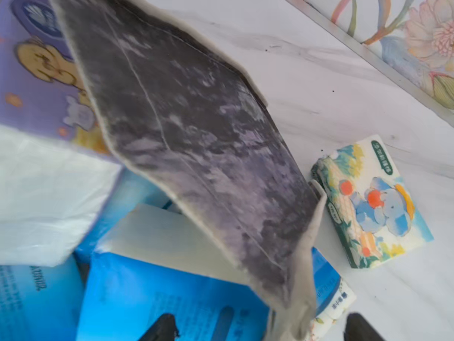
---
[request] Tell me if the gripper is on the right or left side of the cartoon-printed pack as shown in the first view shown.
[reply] Left
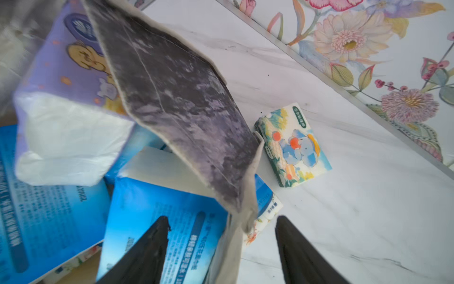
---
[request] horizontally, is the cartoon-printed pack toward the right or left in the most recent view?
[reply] Right
